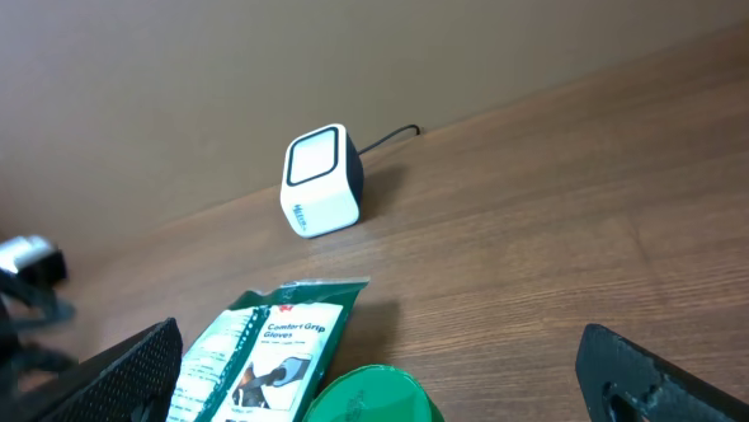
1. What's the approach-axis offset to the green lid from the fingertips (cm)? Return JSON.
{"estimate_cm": 6.1}
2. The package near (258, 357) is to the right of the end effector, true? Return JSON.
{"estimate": false}
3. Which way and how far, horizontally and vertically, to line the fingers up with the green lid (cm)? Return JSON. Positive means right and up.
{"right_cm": -0.2, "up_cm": -9.1}
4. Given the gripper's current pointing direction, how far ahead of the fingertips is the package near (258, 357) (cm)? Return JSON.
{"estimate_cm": 14.6}
